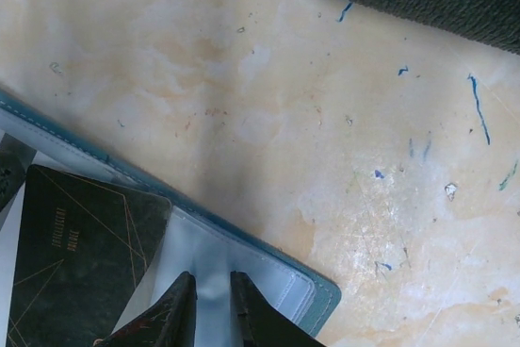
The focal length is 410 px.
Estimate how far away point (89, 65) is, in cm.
14.6
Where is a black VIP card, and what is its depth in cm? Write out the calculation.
Location: (93, 223)
Edge pixels: (16, 258), (143, 274)
Size in the image = sqrt((143 - 16)**2 + (274 - 258)**2) = 128 px
Physical size ~ 4.8 cm
Depth = focal length * physical size / size in the image = 410 * 4.8 / 128 = 15.4 cm
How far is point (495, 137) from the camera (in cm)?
13.9
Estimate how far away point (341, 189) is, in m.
0.147
